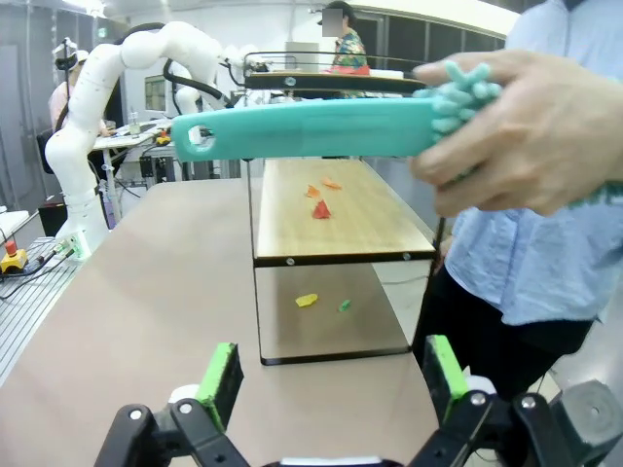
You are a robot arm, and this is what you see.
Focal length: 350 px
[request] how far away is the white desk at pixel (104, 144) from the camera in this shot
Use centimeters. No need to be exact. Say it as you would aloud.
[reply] two hundred twenty centimetres
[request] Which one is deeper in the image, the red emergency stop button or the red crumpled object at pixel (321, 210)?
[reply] the red emergency stop button
